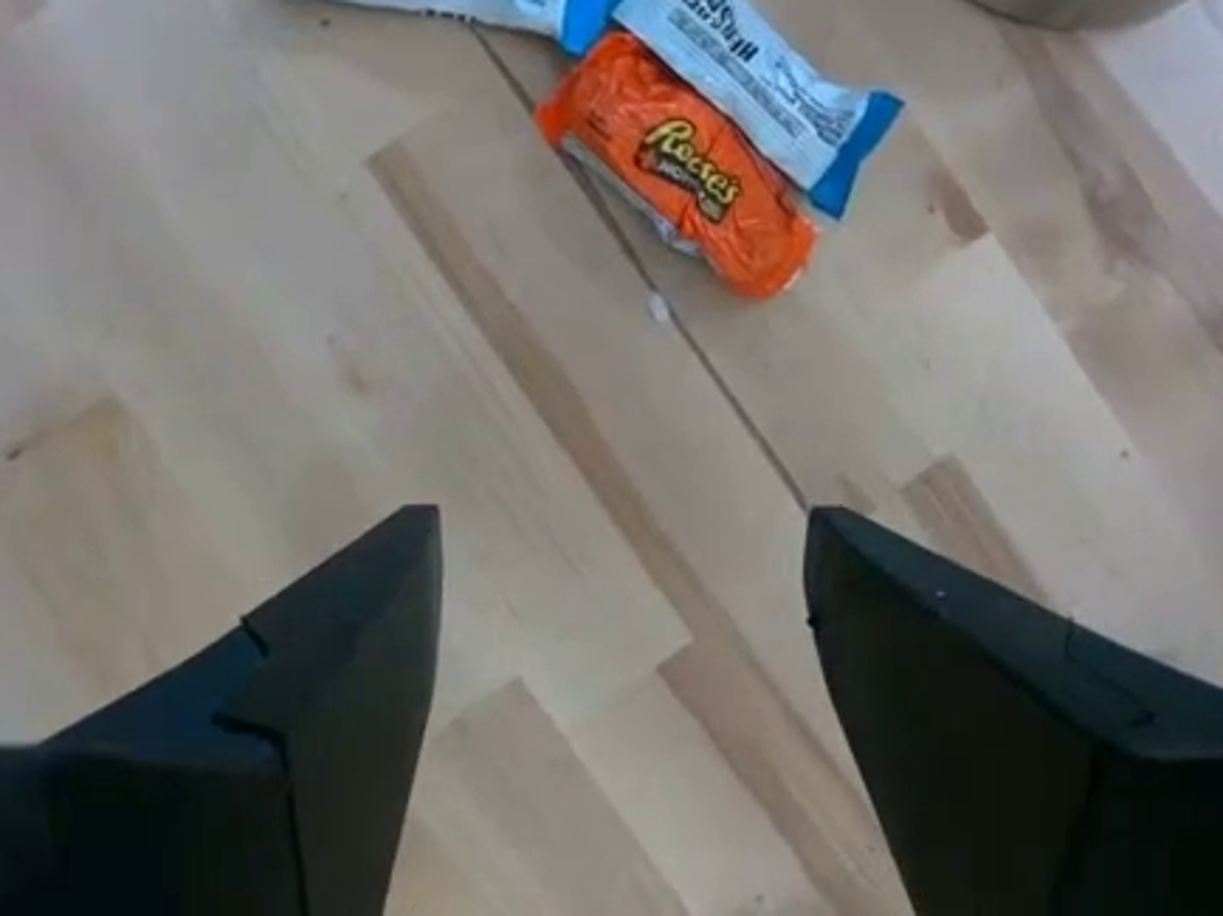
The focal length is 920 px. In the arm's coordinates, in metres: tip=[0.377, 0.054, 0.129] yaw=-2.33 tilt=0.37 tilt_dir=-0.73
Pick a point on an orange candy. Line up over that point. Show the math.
Orange candy: at (626, 116)
Going straight down, the gripper lands at: (608, 478)
Gap right in the picture ≈ 0.005 m
Gap up in the picture ≈ 0.091 m
Picture right, in the arm's axes = (cos(yaw), sin(yaw)) = (cos(-2.33), sin(-2.33)) = (-0.688, -0.725)
Picture up, in the arm's axes = (-sin(yaw), cos(yaw)) = (0.725, -0.688)
Move = gap right × picture right + gap up × picture up = 0.005 × (-0.688, -0.725) + 0.091 × (0.725, -0.688) = (0.063, -0.066) m
New position = tip + move = (0.377, 0.054) + (0.063, -0.066) = (0.440, -0.012) m
Length of the move = √(0.063² + (-0.066)²) = 0.091 m
Lined up already (within 0.02 m)? 0.091 ≥ 0.02, so no
